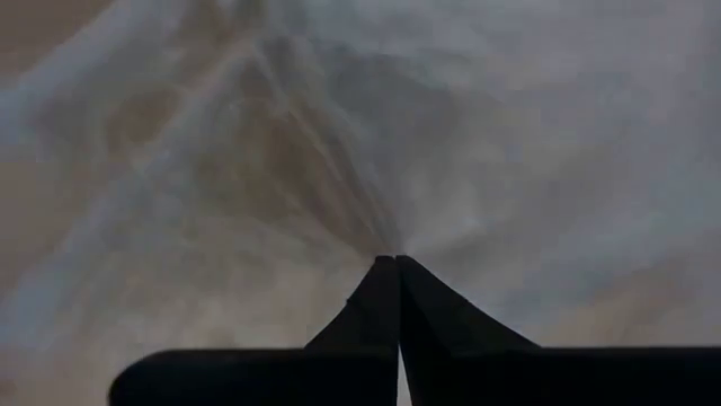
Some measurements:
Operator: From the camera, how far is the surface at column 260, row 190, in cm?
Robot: About 11.0 centimetres.
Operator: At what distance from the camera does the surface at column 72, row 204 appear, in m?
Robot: About 0.101 metres.
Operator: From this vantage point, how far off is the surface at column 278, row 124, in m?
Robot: About 0.104 metres.
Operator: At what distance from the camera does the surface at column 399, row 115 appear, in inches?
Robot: About 4.2 inches.
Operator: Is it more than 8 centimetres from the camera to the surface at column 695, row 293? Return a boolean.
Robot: True
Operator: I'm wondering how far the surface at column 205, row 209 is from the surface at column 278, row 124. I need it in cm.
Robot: About 3.4 centimetres.
